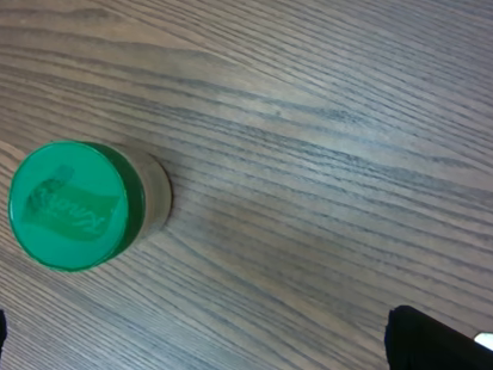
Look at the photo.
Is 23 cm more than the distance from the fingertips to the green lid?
Yes.
